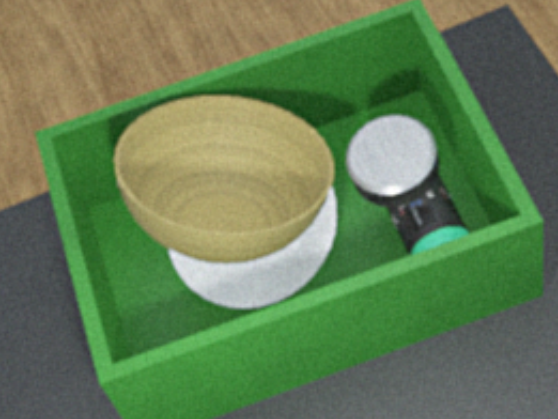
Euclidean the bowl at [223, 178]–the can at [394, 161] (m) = 0.18
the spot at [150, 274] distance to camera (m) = 1.22
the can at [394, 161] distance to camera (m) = 1.13
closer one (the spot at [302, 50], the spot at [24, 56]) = spot at [302, 50]
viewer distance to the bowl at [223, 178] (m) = 1.21
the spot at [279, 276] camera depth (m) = 1.18
